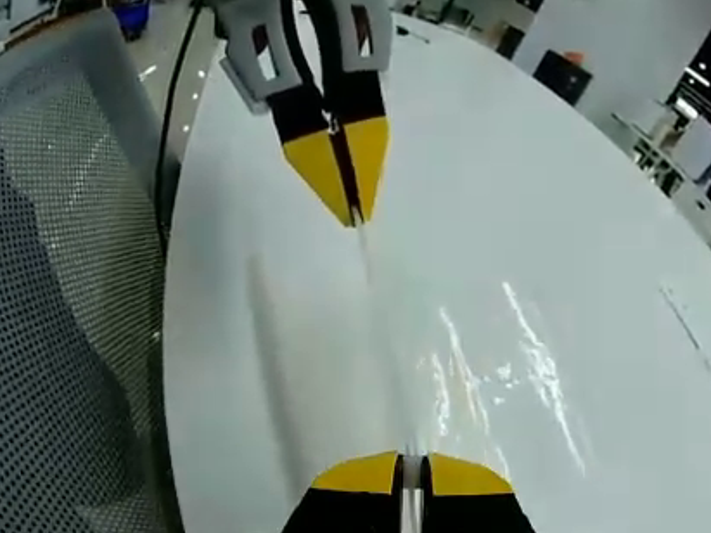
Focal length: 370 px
**Question:** Say whether pixel (151, 196) is located less than 100 mm from the camera that shot this.
**Answer:** Nope

**Question:** Give me the range from the camera to the table @ (635, 475). I need it in mm. Digits only.
**Answer:** 190

**Question:** Range to pixel (632, 45) in mm? Digits only.
**Answer:** 1687

**Question:** Is distance camera to pixel (592, 352) smaller than 400 mm?
**Answer:** Yep

**Question:** As seen in the photo, which lies farther from the camera: pixel (653, 57) or pixel (440, 63)?
**Answer:** pixel (653, 57)

